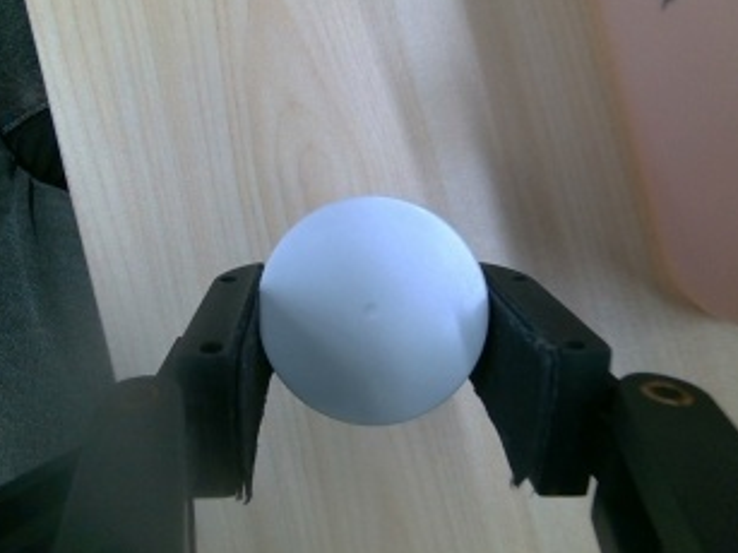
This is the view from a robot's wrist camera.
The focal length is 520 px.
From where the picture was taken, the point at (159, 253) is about 15.2 cm away.
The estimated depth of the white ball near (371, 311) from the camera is 8.6 cm.
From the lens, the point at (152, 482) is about 5.3 cm away.
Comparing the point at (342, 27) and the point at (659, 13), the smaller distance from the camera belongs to the point at (659, 13).
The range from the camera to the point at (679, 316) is 15.1 cm.
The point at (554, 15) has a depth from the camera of 15.1 cm.
